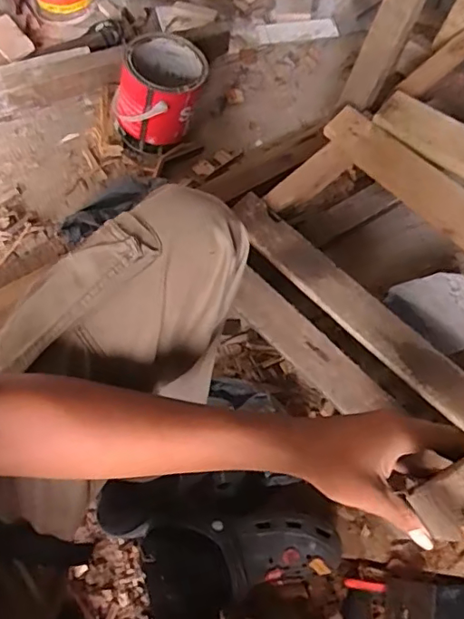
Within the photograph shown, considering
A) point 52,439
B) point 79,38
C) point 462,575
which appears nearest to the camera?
point 52,439

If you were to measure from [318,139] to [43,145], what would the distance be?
0.545m

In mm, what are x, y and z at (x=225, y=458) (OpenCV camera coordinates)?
(-6, 117, 421)

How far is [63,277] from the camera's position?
45.1 centimetres

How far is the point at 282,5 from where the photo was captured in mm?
1288

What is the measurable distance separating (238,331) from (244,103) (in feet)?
1.707

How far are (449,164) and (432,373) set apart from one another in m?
0.328

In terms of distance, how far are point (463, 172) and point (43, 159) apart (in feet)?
2.490

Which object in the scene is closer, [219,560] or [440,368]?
[219,560]

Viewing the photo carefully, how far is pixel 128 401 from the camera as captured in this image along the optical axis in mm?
409

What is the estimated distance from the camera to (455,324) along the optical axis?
868mm

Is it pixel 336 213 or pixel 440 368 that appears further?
pixel 336 213

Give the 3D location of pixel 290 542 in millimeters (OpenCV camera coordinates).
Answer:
(72, 295, 687)

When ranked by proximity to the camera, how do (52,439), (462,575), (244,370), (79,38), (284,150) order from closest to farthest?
(52,439) < (462,575) < (244,370) < (284,150) < (79,38)

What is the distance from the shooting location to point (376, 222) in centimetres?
103.7

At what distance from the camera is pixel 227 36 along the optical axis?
114.0 cm

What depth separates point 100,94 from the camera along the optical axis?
1096 millimetres

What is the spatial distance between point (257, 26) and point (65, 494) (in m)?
1.143

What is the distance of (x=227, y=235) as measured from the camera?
46.0 centimetres

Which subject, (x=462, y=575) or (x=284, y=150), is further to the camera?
(x=284, y=150)

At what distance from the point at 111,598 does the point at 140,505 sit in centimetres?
13.9

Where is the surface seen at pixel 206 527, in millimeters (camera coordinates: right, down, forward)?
(-35, 282, 688)

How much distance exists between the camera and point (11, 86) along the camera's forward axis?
104.4 centimetres
